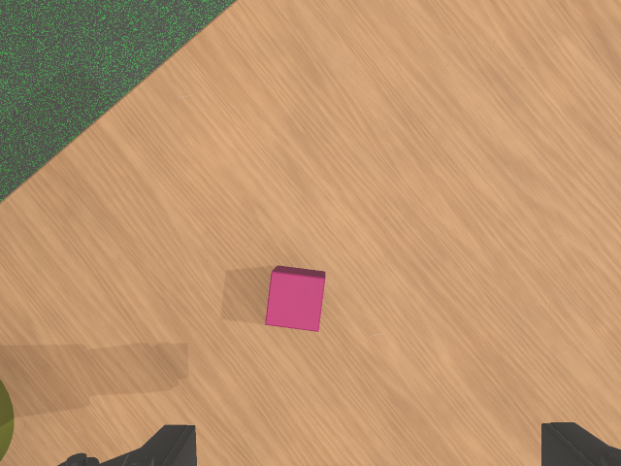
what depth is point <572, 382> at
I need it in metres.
0.268 metres
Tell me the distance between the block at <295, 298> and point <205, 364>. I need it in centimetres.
8.3 centimetres
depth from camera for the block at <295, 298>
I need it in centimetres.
24.2 centimetres
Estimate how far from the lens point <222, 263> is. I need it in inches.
10.8 inches
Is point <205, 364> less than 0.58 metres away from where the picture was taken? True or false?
true
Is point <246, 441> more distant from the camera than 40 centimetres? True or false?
false
